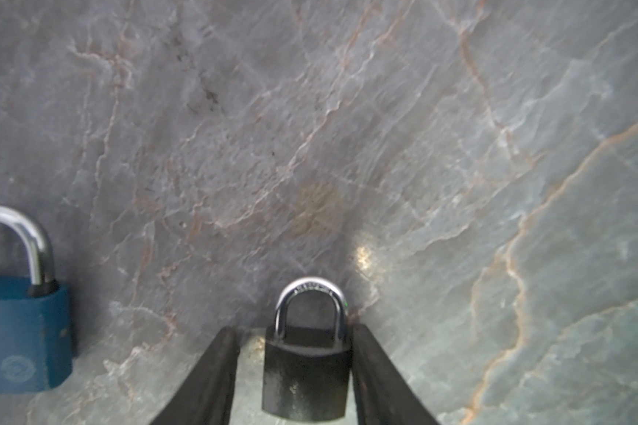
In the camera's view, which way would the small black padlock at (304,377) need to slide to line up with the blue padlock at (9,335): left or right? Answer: left
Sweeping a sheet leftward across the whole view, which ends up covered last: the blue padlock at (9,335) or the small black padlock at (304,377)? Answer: the blue padlock
